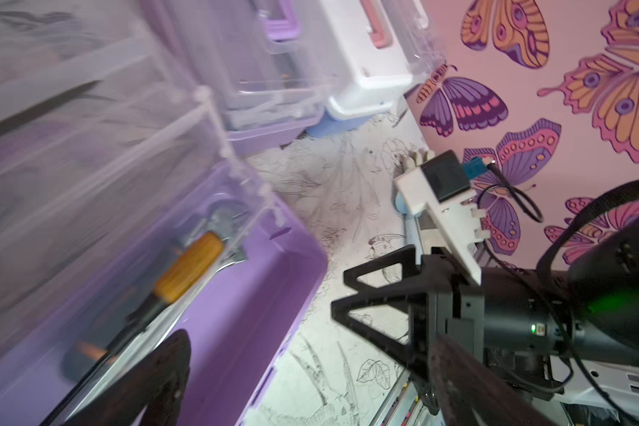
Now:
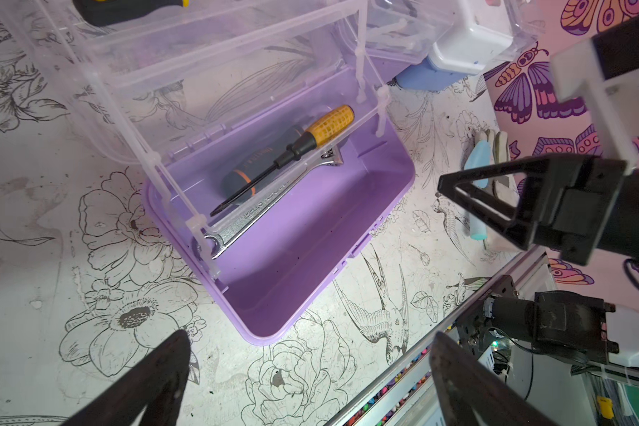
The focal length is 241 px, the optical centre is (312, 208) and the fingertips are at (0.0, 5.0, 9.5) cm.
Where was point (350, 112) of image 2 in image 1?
[216, 240]
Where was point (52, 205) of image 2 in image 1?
out of view
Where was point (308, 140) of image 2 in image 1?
[153, 305]
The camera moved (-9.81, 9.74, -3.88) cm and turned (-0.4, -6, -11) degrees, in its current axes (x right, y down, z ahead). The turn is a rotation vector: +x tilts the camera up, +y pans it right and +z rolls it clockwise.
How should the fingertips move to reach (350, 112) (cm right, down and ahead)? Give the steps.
In image 1: (216, 240)
Lens distortion: small
Without the rotation = (216, 240) rotated by (0.4, 6, 11) degrees = (240, 221)
Parallax in x = 240 - 350 = -110 px
Pixels from centre = 240 - 312 = -72 px
Depth = (focal length * move right - pixels from centre * move ahead) / parallax = (241 * (-9.81) - (-72) * (-3.88)) / (-110) = (-2364.21 - 279.36) / (-110) = -2643.57 / (-110) = 24.0 cm
Right of the camera: about 3.9 cm
Down from the camera: about -9.0 cm
From the fingertips = (right, down, depth) - fingertips = (3.9, -9.0, 24.0) - (0.0, 5.0, 9.5) = (3.9, -14.0, 14.5) cm
Between the fingers? no
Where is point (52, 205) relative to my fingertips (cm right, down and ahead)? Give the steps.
In image 1: out of view, so can't triangulate
Depth by eye: about 19.8 cm
Right of the camera = (x - centre x) * depth / focal length = (52 - 312) * 19.8 / 241 = -21.4 cm
Down from the camera = (y - centre y) * depth / focal length = (205 - 208) * 19.8 / 241 = -0.2 cm
From the fingertips = (right, down, depth) - fingertips = (-21.4, -0.2, 19.8) - (0.0, 5.0, 9.5) = (-21.4, -5.2, 10.3) cm
Between the fingers? no
